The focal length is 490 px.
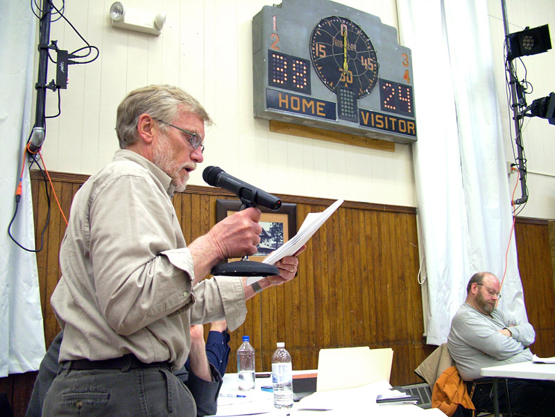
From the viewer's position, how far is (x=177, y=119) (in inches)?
53.6

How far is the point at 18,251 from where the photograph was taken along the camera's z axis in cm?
274

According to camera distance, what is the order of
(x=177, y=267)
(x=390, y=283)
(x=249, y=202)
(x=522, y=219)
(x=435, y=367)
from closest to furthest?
(x=177, y=267)
(x=249, y=202)
(x=435, y=367)
(x=390, y=283)
(x=522, y=219)

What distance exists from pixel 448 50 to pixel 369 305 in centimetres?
268

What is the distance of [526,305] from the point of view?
503 cm

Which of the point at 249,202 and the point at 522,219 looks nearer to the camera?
the point at 249,202

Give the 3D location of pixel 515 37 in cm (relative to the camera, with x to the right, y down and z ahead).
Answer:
(240, -173, 498)

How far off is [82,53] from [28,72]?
447mm

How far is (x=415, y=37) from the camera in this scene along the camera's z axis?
471 centimetres

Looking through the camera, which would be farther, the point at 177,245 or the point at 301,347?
the point at 301,347

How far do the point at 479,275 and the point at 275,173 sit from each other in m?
1.72

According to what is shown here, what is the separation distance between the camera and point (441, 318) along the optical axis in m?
4.22

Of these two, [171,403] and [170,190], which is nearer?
[171,403]

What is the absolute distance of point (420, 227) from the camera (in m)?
4.45

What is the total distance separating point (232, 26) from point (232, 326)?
117 inches

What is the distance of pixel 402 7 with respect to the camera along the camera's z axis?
4.71 meters

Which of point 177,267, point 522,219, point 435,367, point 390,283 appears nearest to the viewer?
point 177,267

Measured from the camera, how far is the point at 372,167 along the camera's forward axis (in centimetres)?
436

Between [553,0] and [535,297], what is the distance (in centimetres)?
387

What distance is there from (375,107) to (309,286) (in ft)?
5.47

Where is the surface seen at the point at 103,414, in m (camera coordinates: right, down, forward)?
(-0.35, 0.42, 1.00)

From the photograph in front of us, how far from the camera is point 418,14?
4.74 meters

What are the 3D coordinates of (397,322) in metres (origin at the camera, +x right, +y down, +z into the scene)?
(1.02, 0.98, 4.20)
